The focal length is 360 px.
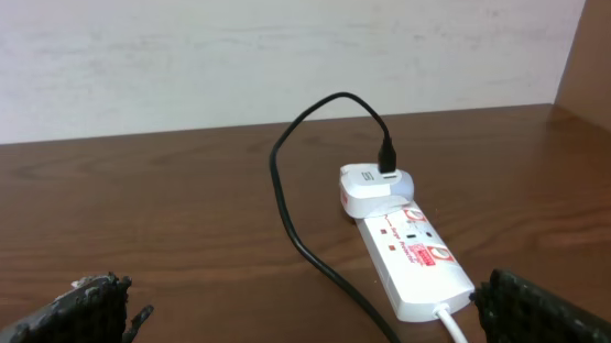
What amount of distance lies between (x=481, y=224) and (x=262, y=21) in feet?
1.35

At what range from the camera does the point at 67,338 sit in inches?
2.74

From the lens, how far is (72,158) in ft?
1.75

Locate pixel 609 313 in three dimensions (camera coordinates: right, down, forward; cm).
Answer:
(23.9, 11.3, 28.4)

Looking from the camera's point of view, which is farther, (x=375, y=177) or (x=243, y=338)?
(x=375, y=177)

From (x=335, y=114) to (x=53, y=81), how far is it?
0.46m

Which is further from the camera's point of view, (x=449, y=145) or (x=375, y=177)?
(x=449, y=145)

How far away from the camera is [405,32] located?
1.901ft

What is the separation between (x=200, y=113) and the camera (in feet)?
1.97

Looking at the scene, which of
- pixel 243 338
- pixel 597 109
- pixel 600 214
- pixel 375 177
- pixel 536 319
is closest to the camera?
pixel 536 319

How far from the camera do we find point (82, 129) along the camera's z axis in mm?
585

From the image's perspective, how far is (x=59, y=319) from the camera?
0.07 meters

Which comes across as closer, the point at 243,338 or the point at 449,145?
the point at 243,338

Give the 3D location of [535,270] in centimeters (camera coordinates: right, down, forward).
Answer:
(20.8, 9.0, 32.4)

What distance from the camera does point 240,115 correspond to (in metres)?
0.61

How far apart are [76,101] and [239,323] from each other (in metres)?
0.48

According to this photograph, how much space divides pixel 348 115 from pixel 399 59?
124 millimetres

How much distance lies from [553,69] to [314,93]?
1.421ft

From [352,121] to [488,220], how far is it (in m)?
0.29

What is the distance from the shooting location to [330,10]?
54.8cm

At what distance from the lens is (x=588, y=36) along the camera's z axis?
1.953 ft

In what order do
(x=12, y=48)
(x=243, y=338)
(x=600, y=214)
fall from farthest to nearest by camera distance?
(x=12, y=48) → (x=600, y=214) → (x=243, y=338)

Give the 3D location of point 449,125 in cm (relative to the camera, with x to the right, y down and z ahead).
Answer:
(24.0, -7.6, 60.3)
